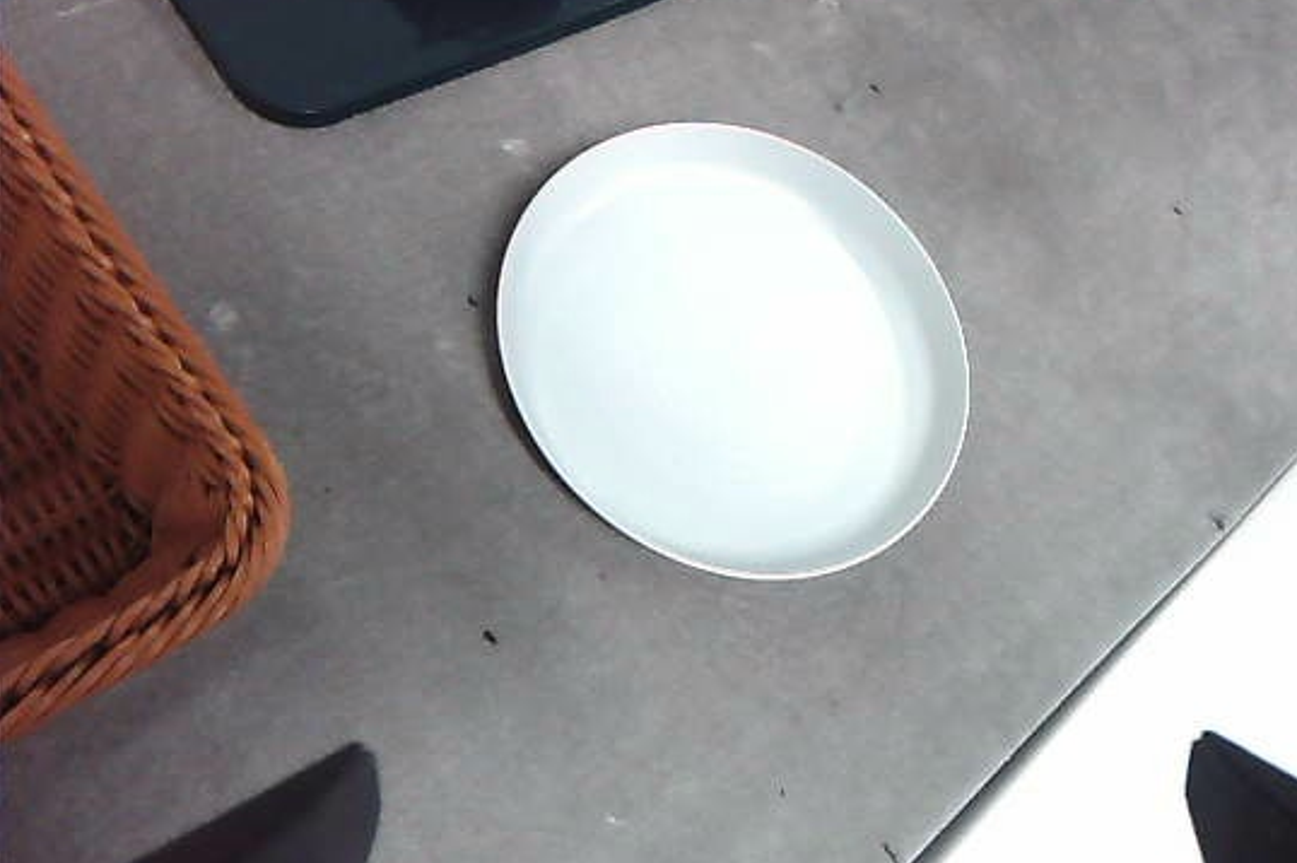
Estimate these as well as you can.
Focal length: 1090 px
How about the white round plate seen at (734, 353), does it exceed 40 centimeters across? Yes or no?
No.
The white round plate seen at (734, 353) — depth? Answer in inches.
16.8 inches.
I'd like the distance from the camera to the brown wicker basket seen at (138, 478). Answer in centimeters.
Looks like 31.8 centimeters.
